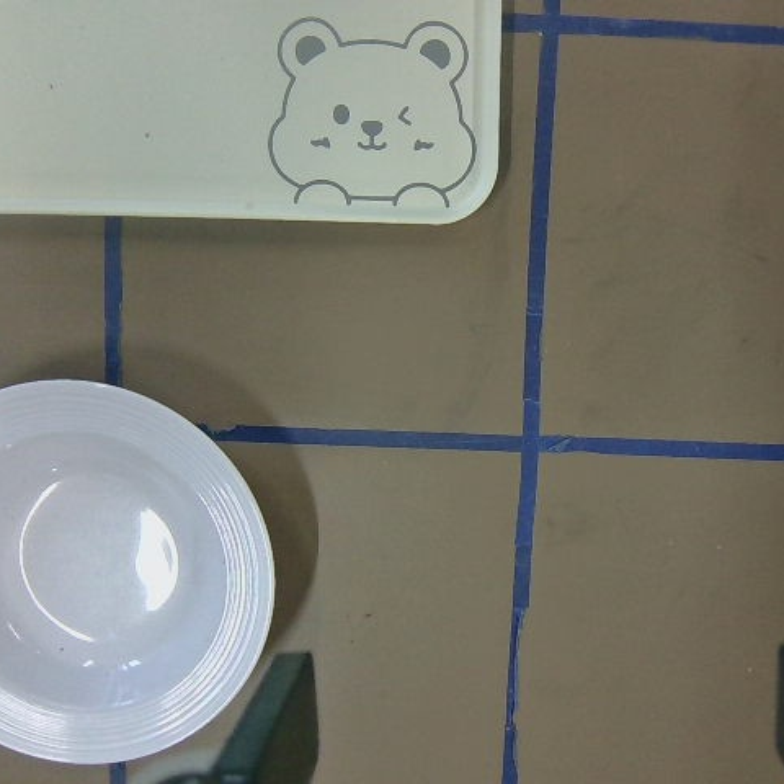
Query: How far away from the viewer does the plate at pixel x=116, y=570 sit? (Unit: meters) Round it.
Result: 0.45 m
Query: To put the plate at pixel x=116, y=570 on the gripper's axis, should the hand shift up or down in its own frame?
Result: down
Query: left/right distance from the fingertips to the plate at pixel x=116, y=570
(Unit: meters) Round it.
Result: 0.23 m to the left
